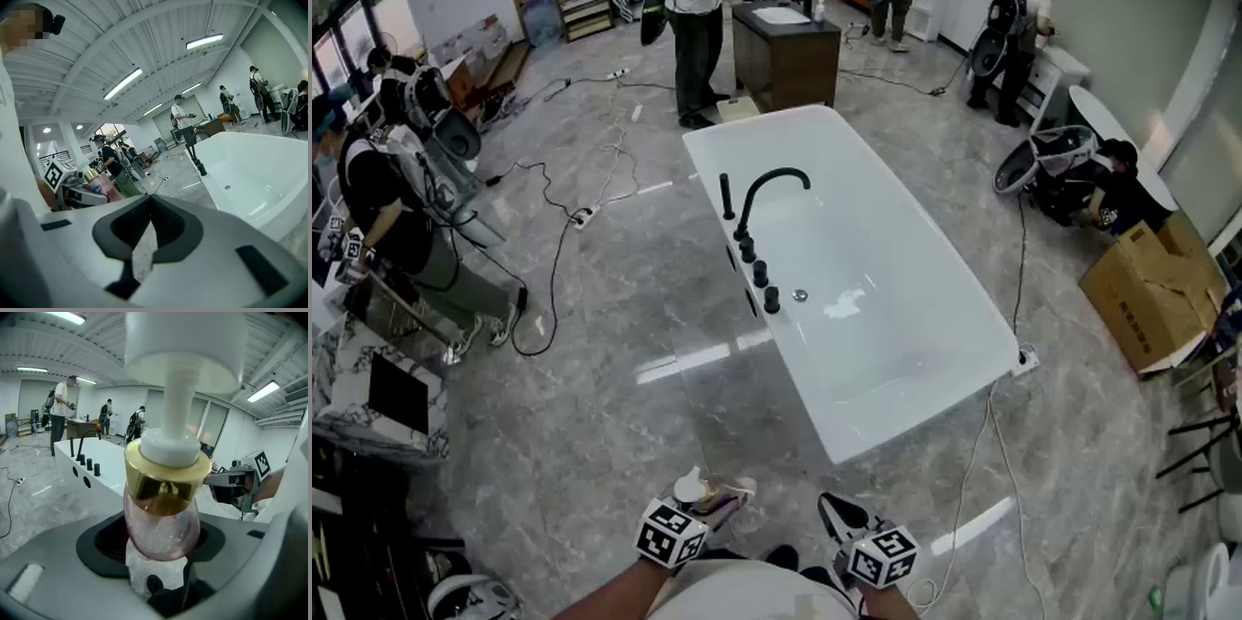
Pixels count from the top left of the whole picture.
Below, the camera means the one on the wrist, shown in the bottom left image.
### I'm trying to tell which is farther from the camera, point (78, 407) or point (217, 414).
point (78, 407)

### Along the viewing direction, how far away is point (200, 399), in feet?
~9.5 ft

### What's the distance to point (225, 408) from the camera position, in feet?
~8.6 ft

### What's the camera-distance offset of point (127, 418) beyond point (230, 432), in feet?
~4.6 ft

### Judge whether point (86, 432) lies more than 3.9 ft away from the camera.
no

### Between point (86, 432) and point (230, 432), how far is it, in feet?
~13.3 ft

